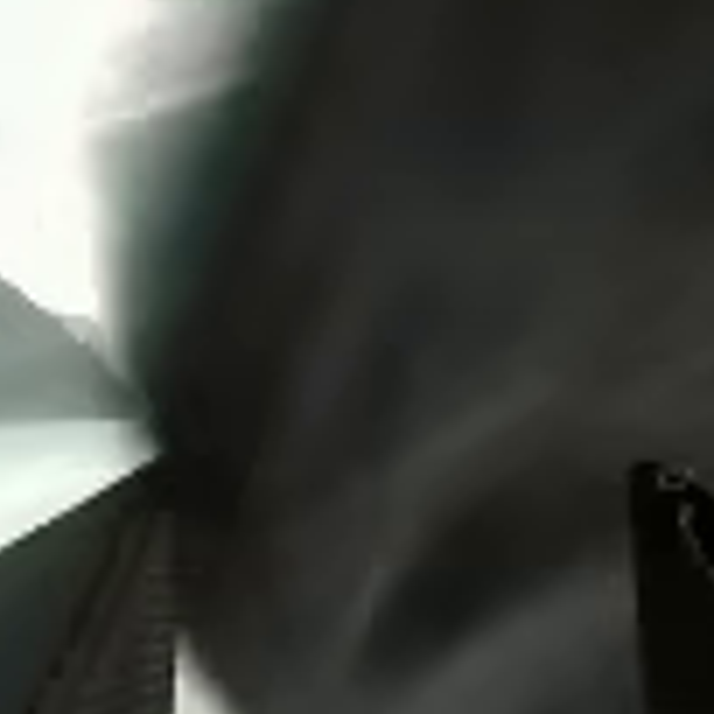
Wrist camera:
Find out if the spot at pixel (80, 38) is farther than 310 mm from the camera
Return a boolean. False
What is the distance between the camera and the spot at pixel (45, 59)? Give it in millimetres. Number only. 133
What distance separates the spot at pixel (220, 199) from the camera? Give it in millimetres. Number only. 154
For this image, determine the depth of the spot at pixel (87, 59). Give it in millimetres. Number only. 135
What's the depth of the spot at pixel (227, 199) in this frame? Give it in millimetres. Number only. 154
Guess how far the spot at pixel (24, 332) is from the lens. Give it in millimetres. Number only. 154
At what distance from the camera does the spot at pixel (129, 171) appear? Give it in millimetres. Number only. 146
